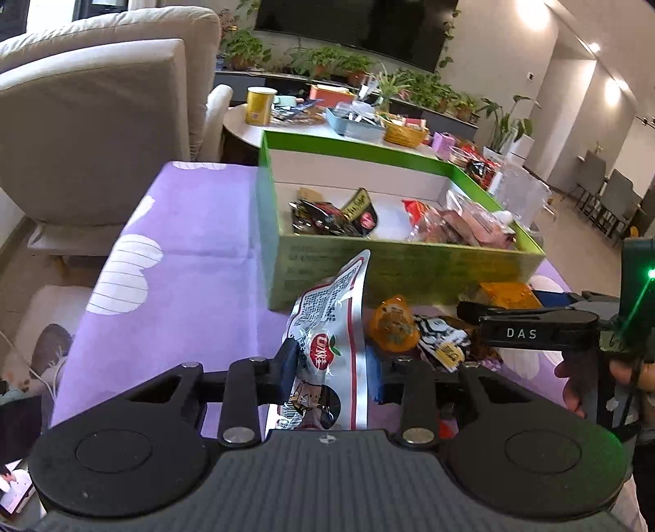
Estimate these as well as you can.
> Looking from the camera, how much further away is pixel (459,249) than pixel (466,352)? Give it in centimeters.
3.0
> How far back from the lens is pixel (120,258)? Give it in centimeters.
21.4
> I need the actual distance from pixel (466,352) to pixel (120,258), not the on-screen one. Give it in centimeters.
27.5
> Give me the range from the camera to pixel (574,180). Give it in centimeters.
333.3
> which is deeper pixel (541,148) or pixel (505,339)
pixel (541,148)
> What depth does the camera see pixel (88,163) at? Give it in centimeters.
44.4
